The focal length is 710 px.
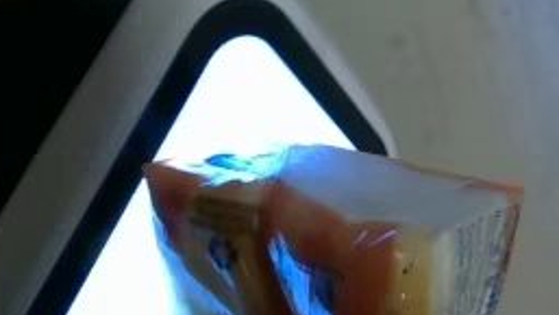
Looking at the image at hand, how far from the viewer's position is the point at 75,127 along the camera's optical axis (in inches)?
3.96

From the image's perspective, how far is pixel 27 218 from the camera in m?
0.097

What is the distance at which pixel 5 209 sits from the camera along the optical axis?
0.096 metres

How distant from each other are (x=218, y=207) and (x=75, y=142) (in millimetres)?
22

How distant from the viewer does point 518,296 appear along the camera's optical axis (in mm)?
257

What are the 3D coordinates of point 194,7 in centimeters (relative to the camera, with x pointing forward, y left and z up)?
(11.0, 1.2, 2.2)

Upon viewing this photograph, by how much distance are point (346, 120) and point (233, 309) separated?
5.8 centimetres

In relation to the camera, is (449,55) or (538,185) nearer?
(449,55)

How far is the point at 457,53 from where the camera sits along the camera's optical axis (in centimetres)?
18.5

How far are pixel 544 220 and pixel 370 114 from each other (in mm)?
100

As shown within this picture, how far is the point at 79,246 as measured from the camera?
10.2 cm

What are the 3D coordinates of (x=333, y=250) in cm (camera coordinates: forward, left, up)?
(8.2, -0.7, -1.1)

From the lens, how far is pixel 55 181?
3.90 inches

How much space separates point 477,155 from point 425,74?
1.33 inches

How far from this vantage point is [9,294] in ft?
0.315

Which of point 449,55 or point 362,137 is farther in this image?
point 449,55

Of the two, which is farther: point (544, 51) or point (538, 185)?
point (538, 185)

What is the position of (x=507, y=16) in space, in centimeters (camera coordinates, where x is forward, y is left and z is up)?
(17.2, -5.7, 3.5)

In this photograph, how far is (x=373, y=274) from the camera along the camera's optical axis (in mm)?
78

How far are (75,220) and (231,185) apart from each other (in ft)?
0.072

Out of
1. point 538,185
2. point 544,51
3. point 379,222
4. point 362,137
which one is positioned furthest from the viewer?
point 538,185

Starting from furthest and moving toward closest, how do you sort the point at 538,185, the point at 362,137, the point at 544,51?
the point at 538,185 > the point at 544,51 > the point at 362,137

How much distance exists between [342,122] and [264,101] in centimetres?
2.5
